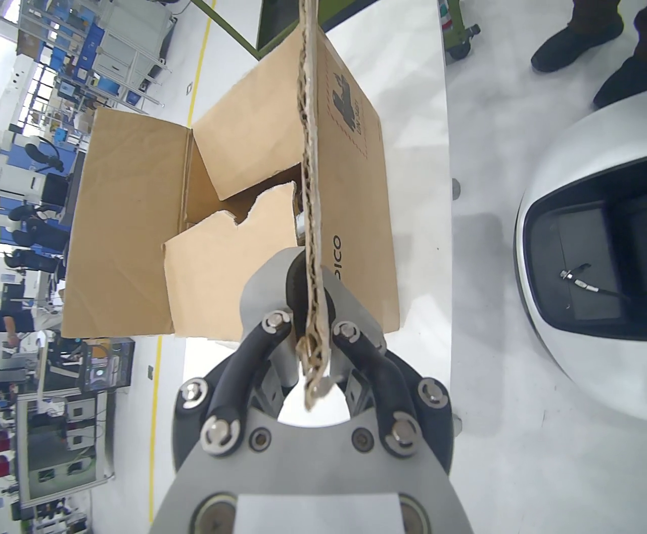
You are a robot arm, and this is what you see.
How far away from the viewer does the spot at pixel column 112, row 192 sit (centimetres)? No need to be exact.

30

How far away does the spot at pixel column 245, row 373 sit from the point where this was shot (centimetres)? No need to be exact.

7

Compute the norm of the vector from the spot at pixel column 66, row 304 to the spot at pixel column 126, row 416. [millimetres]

3008

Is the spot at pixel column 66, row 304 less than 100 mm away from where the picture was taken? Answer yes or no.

no

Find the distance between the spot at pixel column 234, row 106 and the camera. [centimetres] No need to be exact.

30

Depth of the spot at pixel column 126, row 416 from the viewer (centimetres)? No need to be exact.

233

